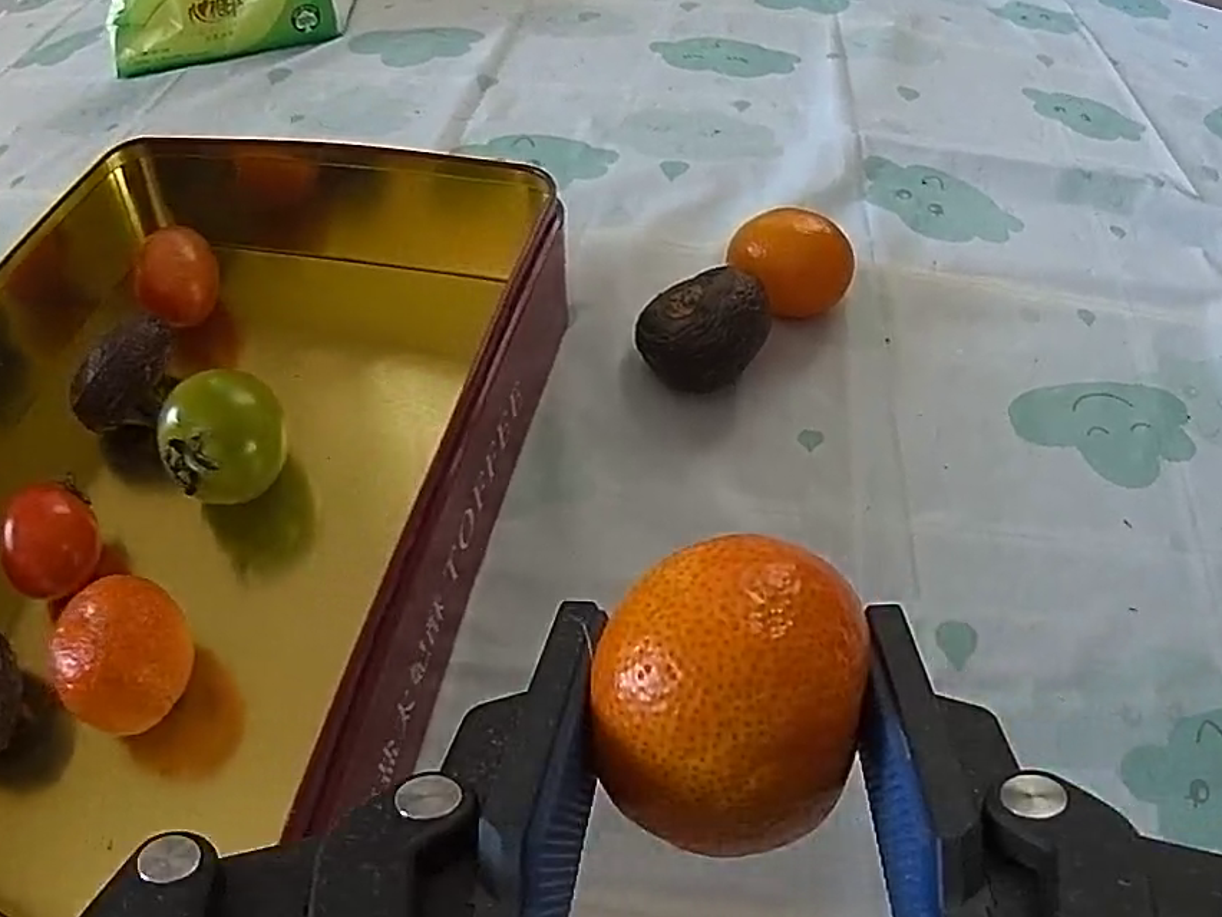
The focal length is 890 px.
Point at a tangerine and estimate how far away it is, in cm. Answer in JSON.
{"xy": [726, 682], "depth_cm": 9.0}
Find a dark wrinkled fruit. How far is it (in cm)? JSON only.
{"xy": [703, 326], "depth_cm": 24.5}
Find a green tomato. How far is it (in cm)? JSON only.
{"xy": [217, 422], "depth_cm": 19.7}
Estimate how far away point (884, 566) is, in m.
0.23
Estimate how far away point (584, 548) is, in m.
0.22
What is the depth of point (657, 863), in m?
0.17
